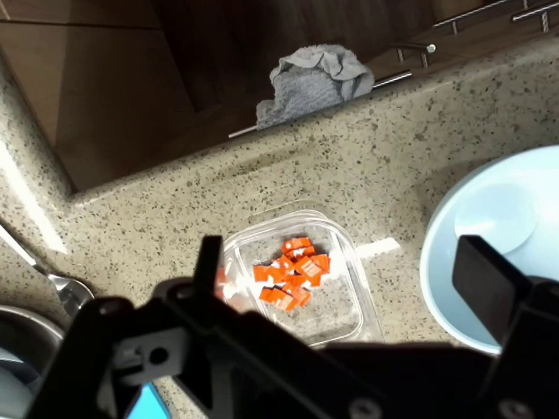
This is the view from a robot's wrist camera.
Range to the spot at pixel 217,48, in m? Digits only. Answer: 1.135
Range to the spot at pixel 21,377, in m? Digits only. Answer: 0.389
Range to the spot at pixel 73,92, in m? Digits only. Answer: 0.543
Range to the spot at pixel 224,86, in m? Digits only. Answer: 1.174
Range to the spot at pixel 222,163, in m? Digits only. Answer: 0.399
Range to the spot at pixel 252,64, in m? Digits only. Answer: 1.154
